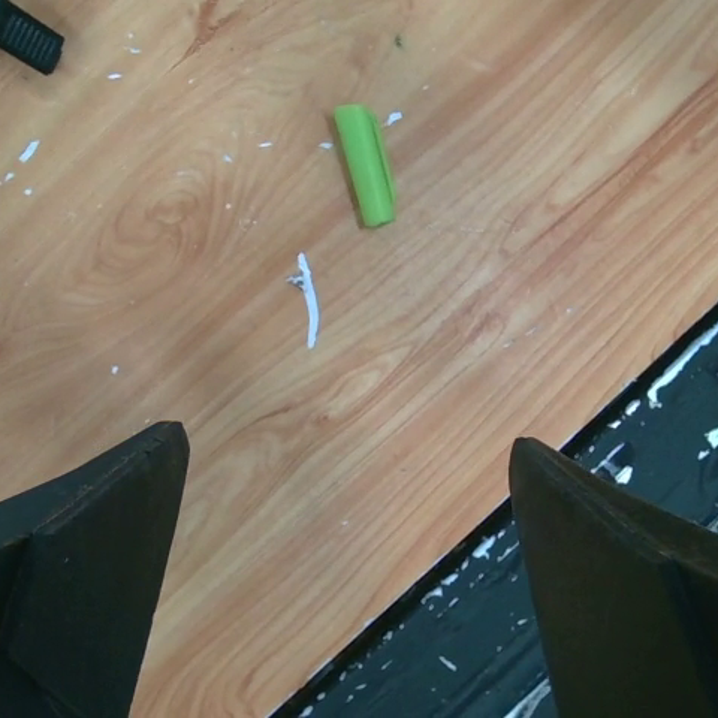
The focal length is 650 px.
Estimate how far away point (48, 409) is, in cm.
22.8
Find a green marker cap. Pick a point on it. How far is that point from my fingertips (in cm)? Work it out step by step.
Where the fingertips would meet: at (345, 446), depth ~ 14.9 cm
Green marker cap: at (356, 118), depth ~ 21.7 cm
Ahead = object depth - fingertip depth = 21.7 - 14.9 = 6.8 cm
Right of the fingertips ~ 0.4 cm
Down from the fingertips ~ -10.2 cm
Total distance = sqrt(ahead**2 + right**2 + down**2) = sqrt(6.8**2 + 0.4**2 + (-10.2)**2) = 12.3 cm
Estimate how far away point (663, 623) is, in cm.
7.4
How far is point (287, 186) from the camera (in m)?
0.227
